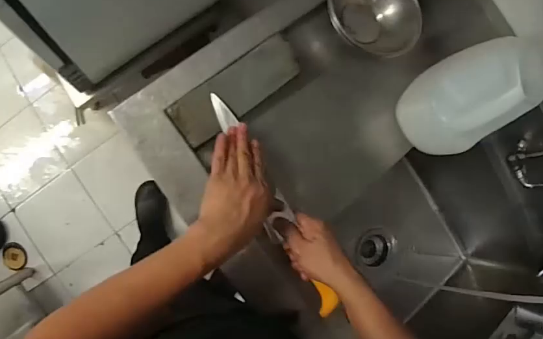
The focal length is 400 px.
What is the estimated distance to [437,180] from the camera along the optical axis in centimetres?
98.7

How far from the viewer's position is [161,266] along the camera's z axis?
0.42m

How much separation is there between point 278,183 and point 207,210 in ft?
0.63

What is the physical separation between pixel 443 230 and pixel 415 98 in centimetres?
50.1

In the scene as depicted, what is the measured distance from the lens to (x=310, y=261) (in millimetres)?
542

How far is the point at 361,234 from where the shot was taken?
0.98m

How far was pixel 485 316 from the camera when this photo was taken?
1.00 meters

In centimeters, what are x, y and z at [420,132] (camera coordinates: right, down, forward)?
(24.5, -5.3, 61.6)

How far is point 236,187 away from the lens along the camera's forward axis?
1.674 feet

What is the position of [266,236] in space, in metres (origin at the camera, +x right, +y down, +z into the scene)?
(-0.005, 0.100, 0.588)

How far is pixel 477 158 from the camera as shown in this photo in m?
0.77

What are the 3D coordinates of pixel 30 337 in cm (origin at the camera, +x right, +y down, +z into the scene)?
(-21.7, 17.1, 30.5)

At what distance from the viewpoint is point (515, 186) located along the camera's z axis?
71.4cm

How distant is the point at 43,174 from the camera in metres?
1.26
